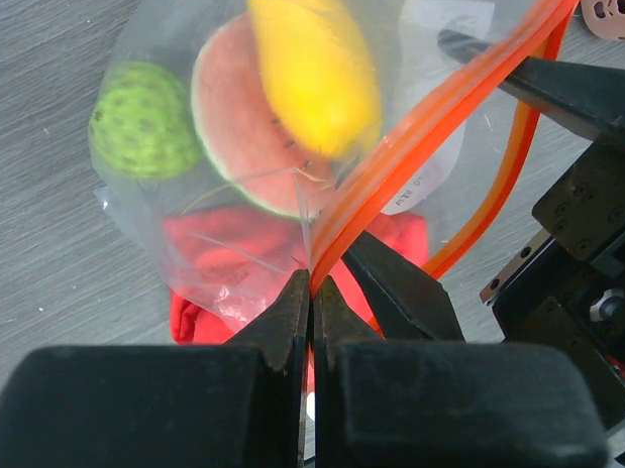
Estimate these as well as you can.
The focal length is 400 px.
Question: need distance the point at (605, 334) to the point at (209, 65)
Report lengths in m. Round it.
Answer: 0.24 metres

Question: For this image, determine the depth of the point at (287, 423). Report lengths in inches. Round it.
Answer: 2 inches

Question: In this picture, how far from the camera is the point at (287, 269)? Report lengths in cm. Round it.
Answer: 30 centimetres

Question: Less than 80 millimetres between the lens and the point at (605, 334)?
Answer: no

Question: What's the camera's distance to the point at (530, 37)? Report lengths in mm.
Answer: 127 millimetres

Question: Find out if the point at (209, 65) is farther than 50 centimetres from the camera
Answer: no

